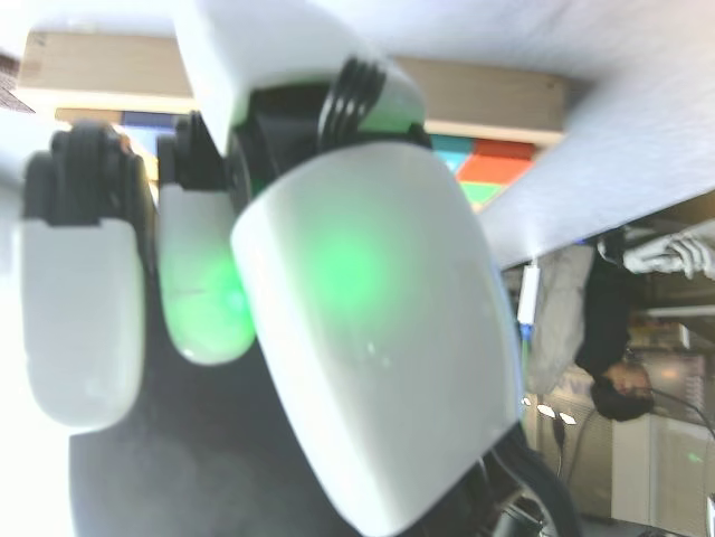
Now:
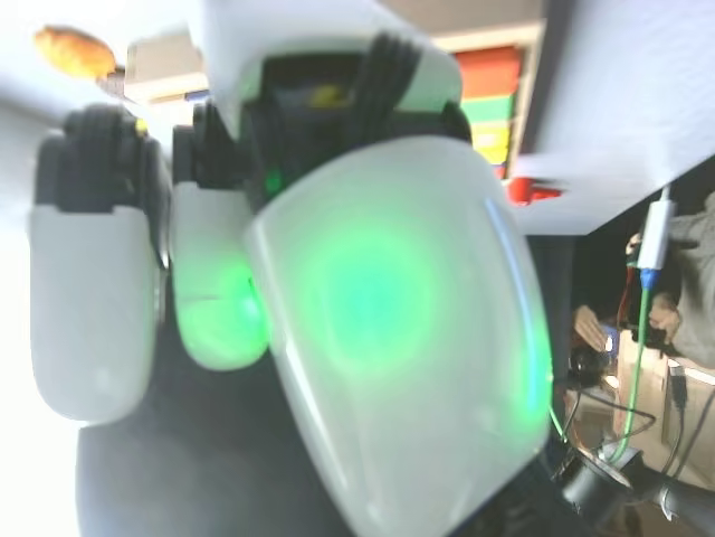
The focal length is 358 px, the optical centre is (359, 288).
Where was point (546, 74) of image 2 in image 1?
hidden
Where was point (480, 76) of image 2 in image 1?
[483, 172]
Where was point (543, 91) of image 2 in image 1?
hidden
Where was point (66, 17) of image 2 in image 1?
out of view
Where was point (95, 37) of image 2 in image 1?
out of view
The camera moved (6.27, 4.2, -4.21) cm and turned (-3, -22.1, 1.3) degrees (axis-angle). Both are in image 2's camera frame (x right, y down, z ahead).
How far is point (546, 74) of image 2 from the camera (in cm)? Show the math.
Match in image 1: hidden, so can't triangulate
Estimated depth ≈ 23.4 cm
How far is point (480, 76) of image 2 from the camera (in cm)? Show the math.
Match in image 1: (483, 172)
Lens distortion: small
Without the rotation = (483, 172) rotated by (3, 22.1, -1.3) degrees = (674, 112)
Shift in x = 674 − 480 = 194 px
Pixels from centre = 674 − 359 = 315 px
Depth = (focal length × move right − pixels from centre × move ahead) ÷ shift = (358 × 6.27 − 315 × (-4.21)) ÷ 194 = (2244.66 − (-1326.15)) ÷ 194 = 3570.81 ÷ 194 = 18.4 cm
